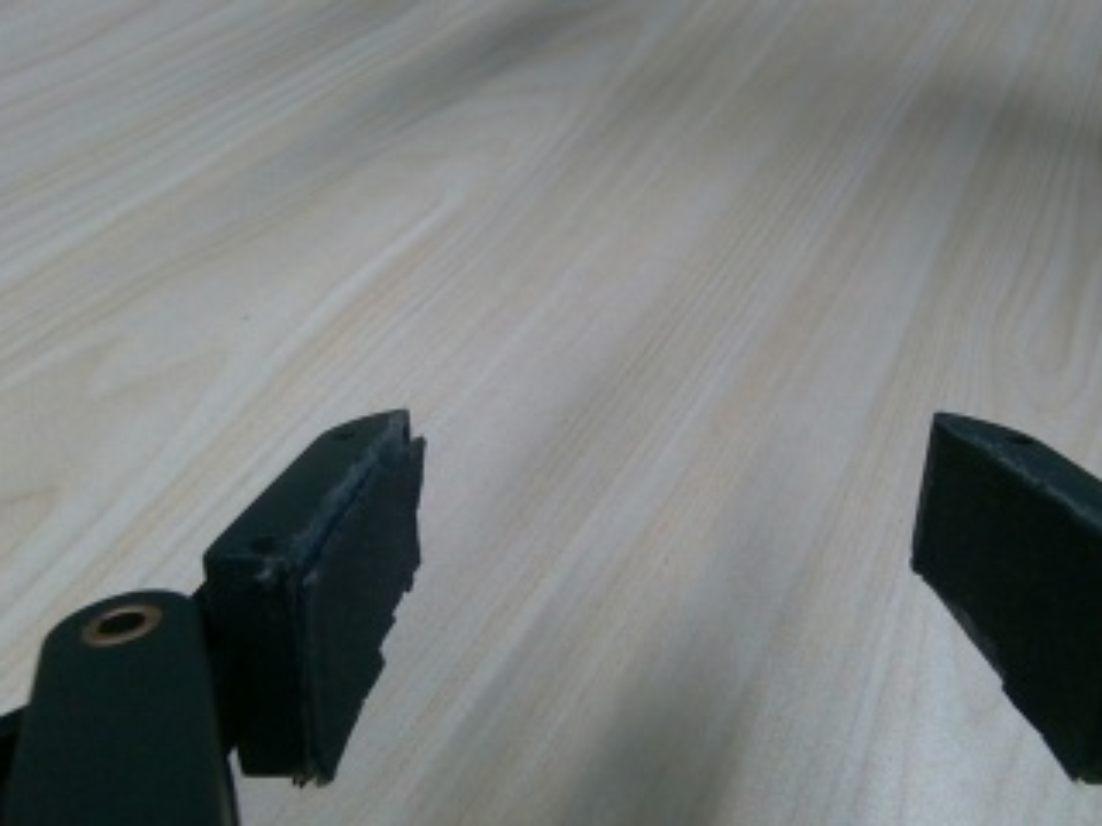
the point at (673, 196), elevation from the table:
0 mm.
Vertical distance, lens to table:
131 mm.
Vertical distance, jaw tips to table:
39 mm.
